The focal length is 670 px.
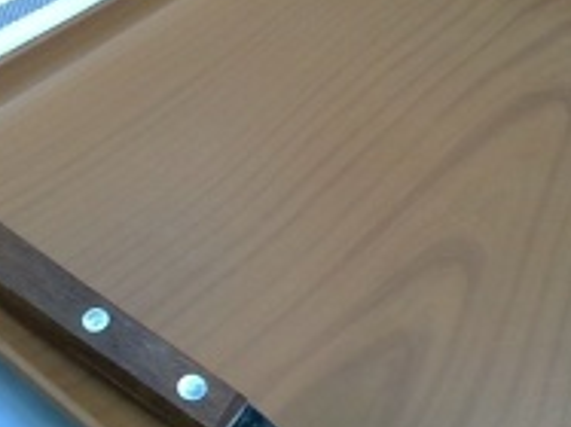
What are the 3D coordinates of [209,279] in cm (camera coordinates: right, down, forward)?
(-2.1, 1.7, 17.5)

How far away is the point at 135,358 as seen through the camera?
14.4 centimetres

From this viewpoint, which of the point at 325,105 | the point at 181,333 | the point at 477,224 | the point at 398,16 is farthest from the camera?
the point at 398,16

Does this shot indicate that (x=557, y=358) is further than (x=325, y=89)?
No

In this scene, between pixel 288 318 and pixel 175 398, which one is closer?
pixel 175 398

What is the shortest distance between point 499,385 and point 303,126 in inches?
3.89

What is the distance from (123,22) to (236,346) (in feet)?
0.43

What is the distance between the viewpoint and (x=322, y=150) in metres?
0.21

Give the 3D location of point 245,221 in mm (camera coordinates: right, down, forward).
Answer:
(-12, 2, 190)

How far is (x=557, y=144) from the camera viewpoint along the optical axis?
0.24m

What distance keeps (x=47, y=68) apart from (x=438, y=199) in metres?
0.13

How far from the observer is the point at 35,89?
0.20 meters

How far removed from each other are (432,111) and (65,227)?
5.27 inches

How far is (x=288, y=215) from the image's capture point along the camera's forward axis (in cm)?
19.5

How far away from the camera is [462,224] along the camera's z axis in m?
0.21

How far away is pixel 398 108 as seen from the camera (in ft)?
0.78

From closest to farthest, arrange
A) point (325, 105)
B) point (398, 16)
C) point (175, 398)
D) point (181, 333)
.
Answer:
1. point (175, 398)
2. point (181, 333)
3. point (325, 105)
4. point (398, 16)

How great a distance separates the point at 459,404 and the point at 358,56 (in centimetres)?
13.6

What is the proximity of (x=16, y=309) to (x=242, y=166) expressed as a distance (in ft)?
0.27

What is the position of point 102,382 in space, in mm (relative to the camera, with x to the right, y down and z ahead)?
(-43, 39, 150)

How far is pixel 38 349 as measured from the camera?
15.1 centimetres

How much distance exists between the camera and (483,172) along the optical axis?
22.5 centimetres

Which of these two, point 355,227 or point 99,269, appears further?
point 355,227
